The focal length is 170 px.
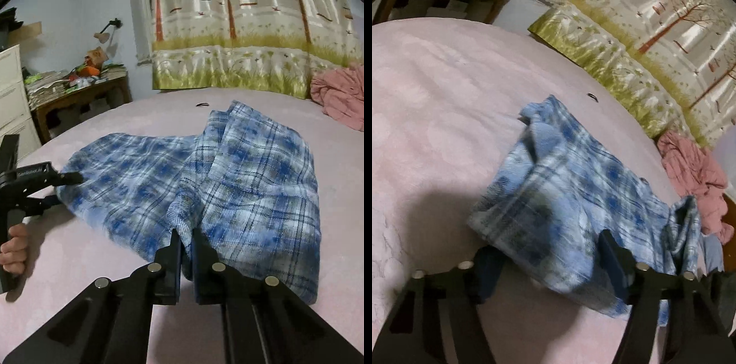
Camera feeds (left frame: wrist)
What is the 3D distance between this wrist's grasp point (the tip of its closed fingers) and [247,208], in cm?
6.2

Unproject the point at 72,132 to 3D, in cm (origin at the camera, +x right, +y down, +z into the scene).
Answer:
(-49.9, -23.0, 65.4)

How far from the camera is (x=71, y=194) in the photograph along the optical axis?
215 mm

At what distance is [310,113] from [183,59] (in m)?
0.903

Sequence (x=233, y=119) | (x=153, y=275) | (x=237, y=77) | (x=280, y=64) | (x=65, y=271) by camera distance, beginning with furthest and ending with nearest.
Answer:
1. (x=237, y=77)
2. (x=280, y=64)
3. (x=233, y=119)
4. (x=65, y=271)
5. (x=153, y=275)

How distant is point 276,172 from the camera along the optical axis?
163 mm

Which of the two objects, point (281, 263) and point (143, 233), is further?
point (143, 233)

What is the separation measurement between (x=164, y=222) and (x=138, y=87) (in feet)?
5.354

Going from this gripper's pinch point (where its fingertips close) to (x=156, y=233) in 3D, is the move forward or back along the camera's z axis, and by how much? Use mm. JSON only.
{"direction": "forward", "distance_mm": 29}

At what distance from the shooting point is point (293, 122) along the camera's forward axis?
17.38 inches

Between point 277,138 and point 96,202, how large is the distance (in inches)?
9.50

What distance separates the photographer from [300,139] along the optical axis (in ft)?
0.593

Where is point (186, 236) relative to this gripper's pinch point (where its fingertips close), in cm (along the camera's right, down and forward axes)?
(0.0, -0.5, -1.4)

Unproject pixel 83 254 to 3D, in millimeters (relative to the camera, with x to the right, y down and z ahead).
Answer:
(-118, 85, 167)

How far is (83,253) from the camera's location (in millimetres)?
168

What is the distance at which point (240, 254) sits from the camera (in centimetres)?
11.4

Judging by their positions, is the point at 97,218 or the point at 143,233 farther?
the point at 97,218

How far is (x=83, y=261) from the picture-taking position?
0.159 m

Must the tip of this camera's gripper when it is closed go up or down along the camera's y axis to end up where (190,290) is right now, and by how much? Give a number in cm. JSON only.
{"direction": "down", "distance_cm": 5.1}

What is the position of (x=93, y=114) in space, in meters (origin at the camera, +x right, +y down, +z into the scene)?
(-0.895, -0.684, 1.483)

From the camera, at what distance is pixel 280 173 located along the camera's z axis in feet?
0.535

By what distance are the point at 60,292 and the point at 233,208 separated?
20.7cm

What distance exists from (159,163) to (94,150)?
180mm

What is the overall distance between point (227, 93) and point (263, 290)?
1018mm

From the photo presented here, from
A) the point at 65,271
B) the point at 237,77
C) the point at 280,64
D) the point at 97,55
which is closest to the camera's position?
the point at 65,271

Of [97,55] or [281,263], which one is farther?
[97,55]

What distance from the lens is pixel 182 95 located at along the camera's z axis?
0.927m
